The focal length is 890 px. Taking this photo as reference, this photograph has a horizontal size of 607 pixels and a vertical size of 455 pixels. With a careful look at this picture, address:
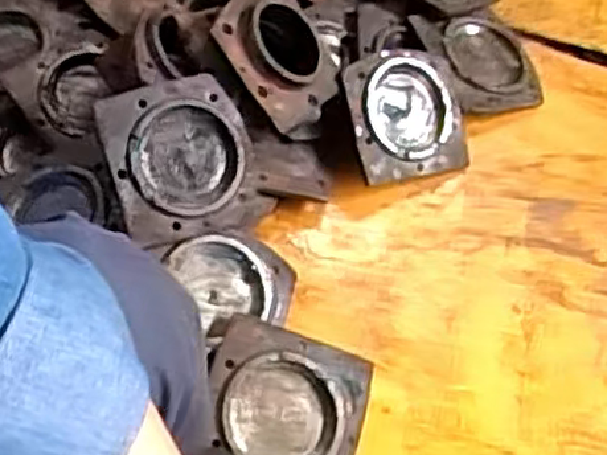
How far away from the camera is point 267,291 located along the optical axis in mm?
966

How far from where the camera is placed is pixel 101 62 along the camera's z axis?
111.2 cm

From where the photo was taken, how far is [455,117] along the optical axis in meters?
1.255

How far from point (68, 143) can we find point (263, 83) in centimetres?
25.0

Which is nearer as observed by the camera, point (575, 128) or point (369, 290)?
point (369, 290)

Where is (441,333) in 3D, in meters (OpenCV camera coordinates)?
(0.153, 0.120, 1.061)

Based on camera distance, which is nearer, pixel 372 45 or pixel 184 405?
pixel 184 405

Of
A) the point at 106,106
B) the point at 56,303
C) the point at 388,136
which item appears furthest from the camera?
the point at 388,136

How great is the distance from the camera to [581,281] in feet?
3.734

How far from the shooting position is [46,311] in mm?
311

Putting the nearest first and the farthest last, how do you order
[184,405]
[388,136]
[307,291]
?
[184,405]
[307,291]
[388,136]

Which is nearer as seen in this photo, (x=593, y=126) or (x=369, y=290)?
(x=369, y=290)

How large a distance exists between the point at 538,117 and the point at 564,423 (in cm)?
48.9

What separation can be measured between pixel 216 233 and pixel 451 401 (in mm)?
312

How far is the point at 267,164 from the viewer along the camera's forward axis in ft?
3.582

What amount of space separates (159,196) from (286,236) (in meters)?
0.214

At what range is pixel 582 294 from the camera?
112.5 cm

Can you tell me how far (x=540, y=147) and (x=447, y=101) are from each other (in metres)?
0.146

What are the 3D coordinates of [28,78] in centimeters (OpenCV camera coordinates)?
(-34.9, -18.8, 108.5)

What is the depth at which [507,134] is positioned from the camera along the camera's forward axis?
1.296 metres

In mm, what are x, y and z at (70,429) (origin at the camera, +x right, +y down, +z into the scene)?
(-81, 70, 308)

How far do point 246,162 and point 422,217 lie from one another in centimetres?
26.4

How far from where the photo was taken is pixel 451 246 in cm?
114.4
